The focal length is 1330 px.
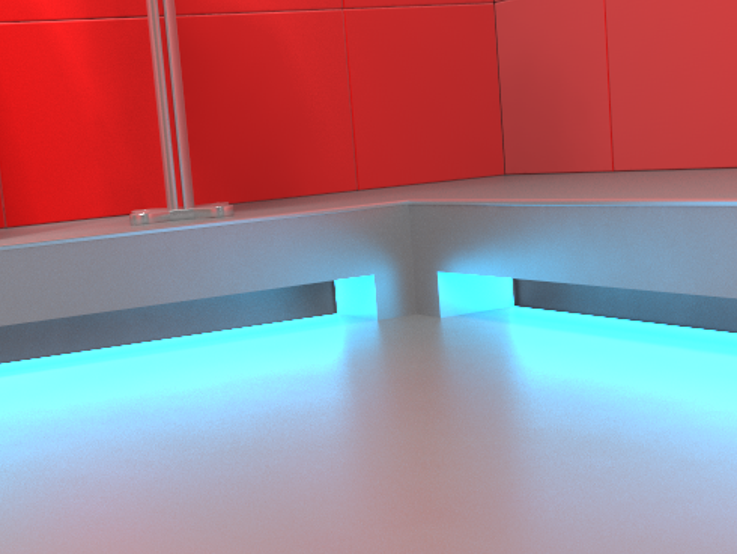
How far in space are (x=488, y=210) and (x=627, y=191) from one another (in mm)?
273

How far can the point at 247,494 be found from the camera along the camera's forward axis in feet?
5.01

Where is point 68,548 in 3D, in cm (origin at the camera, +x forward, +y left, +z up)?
(136, 31, -28)

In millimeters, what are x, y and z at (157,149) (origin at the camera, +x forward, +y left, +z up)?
(3486, 553, 331)

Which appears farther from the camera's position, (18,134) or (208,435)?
(18,134)

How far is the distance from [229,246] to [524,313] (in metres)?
0.64

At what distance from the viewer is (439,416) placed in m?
1.88

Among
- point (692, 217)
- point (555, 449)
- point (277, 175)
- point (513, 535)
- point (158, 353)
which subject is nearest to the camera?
point (513, 535)

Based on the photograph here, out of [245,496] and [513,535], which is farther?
[245,496]

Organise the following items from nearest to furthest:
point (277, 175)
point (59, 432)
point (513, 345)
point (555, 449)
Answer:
point (555, 449) → point (59, 432) → point (513, 345) → point (277, 175)

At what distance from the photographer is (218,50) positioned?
356 cm

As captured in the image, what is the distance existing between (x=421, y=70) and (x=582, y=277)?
156 centimetres

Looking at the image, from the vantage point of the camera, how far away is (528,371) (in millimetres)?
2172

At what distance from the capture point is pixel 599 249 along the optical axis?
2.38 m

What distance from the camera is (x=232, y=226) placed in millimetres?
2746

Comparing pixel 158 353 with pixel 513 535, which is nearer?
pixel 513 535

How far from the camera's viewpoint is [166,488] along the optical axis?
1584 mm

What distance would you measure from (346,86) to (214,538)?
251 centimetres

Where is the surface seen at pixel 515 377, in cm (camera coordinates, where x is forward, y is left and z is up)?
(213, -23, -16)

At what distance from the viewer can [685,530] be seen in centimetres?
128

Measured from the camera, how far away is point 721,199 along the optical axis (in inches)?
83.0

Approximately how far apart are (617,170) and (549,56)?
1.36ft

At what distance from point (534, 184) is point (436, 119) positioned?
71 cm
